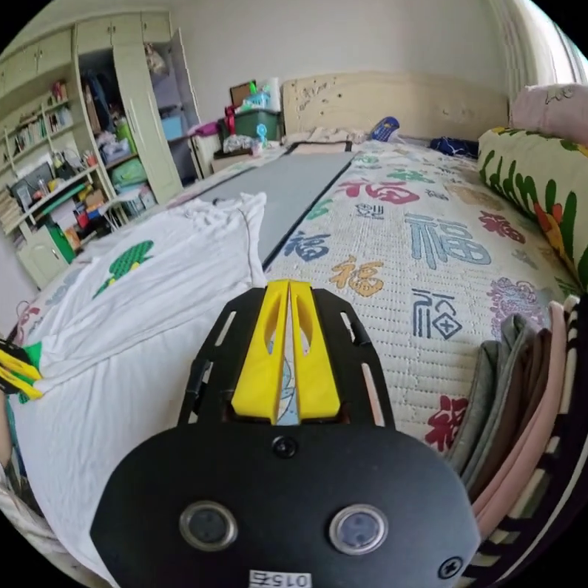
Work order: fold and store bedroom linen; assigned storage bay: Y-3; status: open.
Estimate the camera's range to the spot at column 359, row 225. 46.7 cm.
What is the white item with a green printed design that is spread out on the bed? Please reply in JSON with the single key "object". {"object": "white garment"}
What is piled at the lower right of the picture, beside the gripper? Folded clothes or fabric
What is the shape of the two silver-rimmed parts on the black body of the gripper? The two silver-rimmed parts are round.
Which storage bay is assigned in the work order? The assigned storage bay is Y-3.
